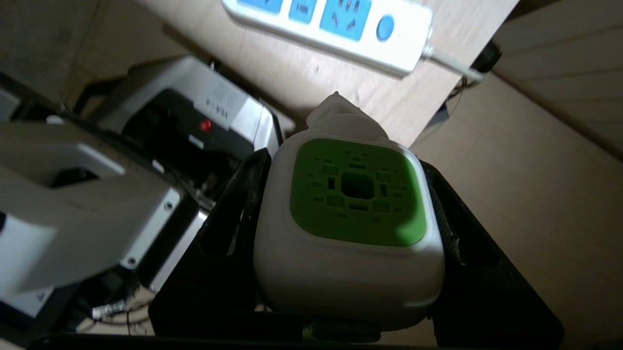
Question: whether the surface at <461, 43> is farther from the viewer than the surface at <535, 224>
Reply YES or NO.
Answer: NO

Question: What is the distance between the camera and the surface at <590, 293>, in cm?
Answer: Roughly 117.4 centimetres from the viewpoint.

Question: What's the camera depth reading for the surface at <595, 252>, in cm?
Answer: Roughly 116.3 centimetres.

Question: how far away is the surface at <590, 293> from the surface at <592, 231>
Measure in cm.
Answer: It comes to 23.3 centimetres.

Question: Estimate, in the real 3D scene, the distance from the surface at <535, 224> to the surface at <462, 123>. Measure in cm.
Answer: Just about 46.6 centimetres.

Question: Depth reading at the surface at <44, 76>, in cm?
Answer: About 108.0 centimetres from the camera.

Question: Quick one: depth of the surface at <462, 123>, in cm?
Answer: The camera is 112.5 centimetres from the surface at <462, 123>.

